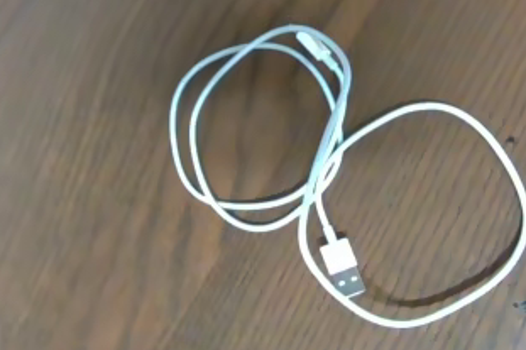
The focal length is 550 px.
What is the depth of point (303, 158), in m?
0.269
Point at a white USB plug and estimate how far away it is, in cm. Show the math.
Position in the image: (339, 259)
Edges: (333, 241), (351, 297)
Size in the image = sqrt((351 - 333)**2 + (297 - 241)**2) = 59 px
True size ~ 2.7 cm
Depth = focal length * true size / size in the image = 550 * 2.7 / 59 = 25.2 cm
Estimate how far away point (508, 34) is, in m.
0.243
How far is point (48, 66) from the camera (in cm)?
32.9
